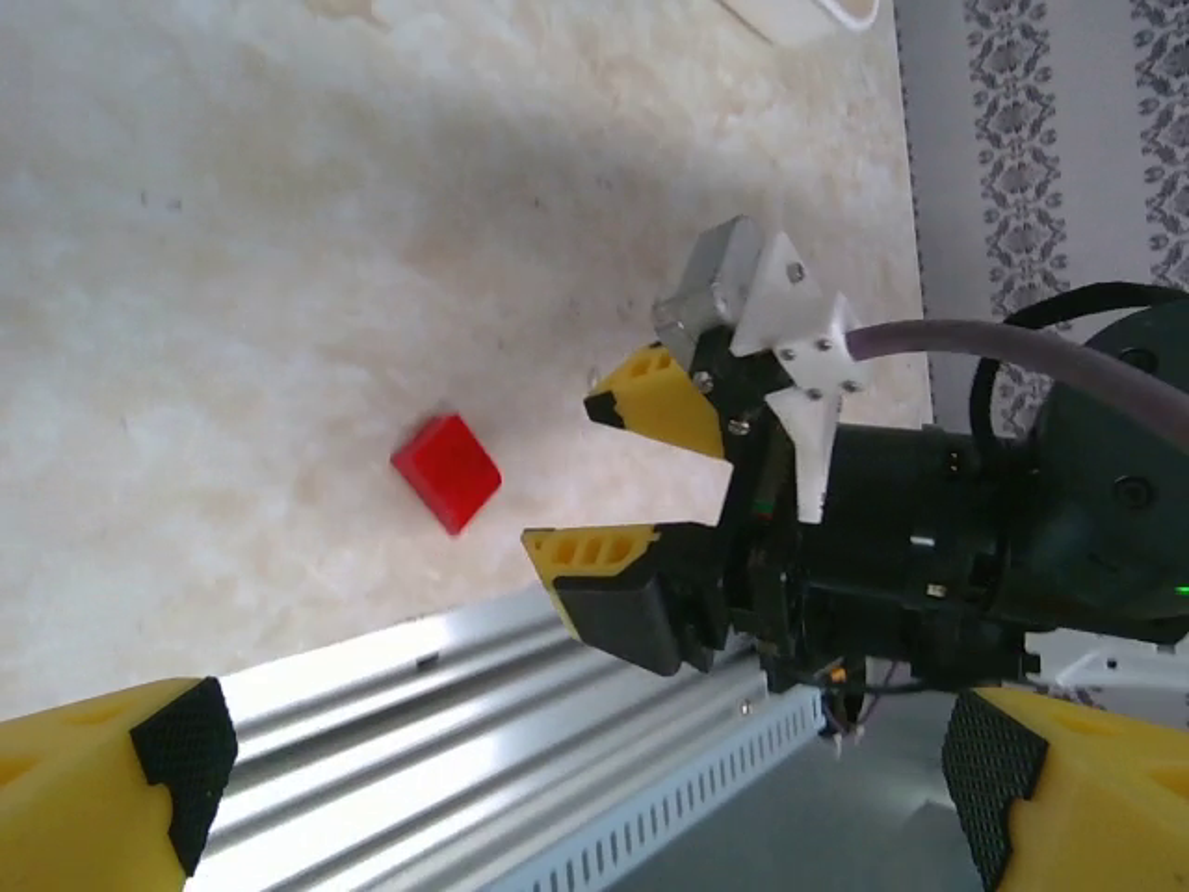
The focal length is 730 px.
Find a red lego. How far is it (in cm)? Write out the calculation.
Pixel: (443, 463)
Endpoints: (418, 431), (481, 506)
Apparent size = sqrt((481 - 418)^2 + (506 - 431)^2) = 98 px
True size ≈ 4.4 cm
Distance = focal length * true size / apparent size = 730 * 4.4 / 98 = 32.8 cm
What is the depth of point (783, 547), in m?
0.211
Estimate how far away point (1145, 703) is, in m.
0.658
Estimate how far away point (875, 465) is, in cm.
22.6
